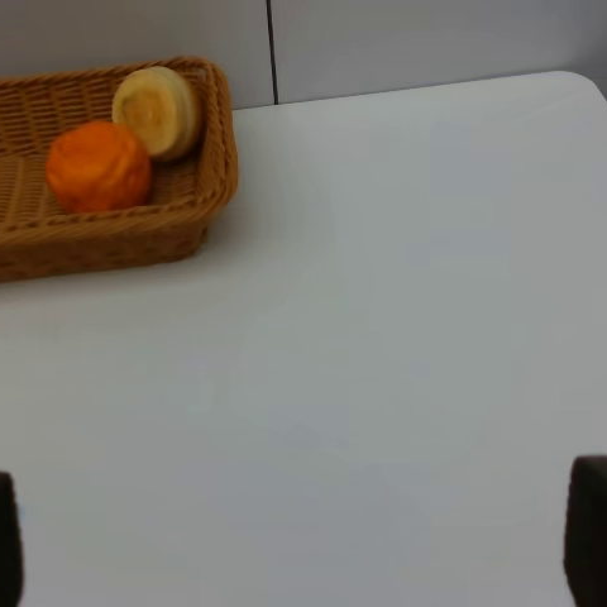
How much does the wrist need to advance for the fingertips to be even with the orange near <98, 165>? Answer in centimeters. No need to be exact. Digits only.
43

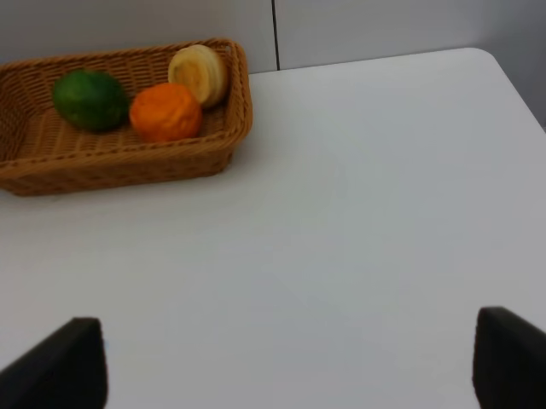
How much does the wrist need to advance for the fingertips to be even with the orange? Answer in centimeters. No need to be exact. Digits only.
43

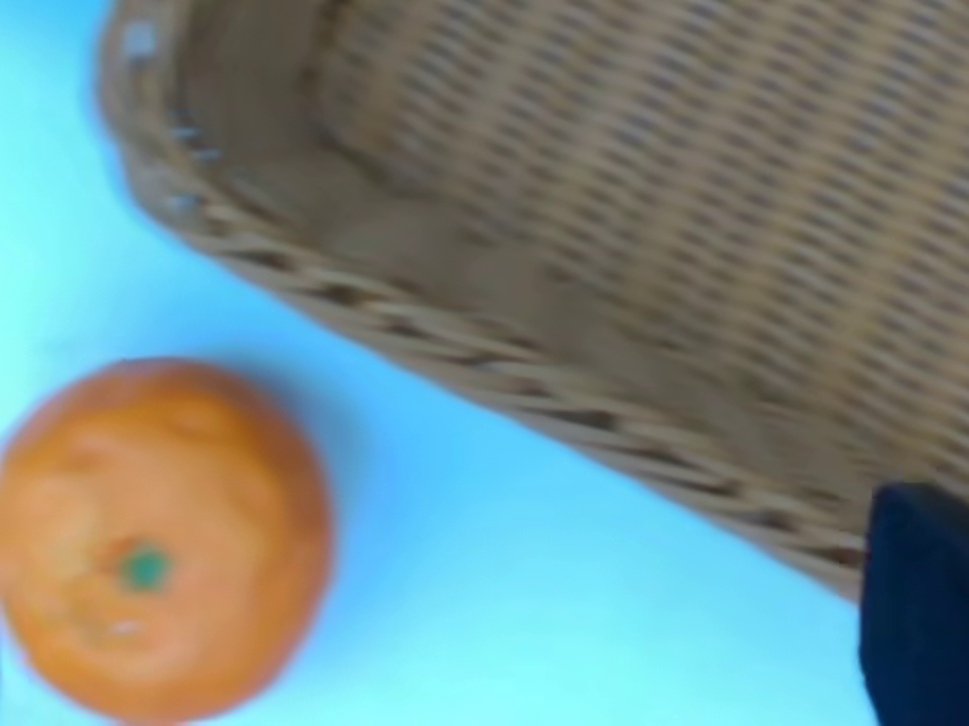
How much does the wrist need to advance for the fingertips to be even with the tan basket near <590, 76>? Answer in centimeters. No need to be exact. Digits only.
18

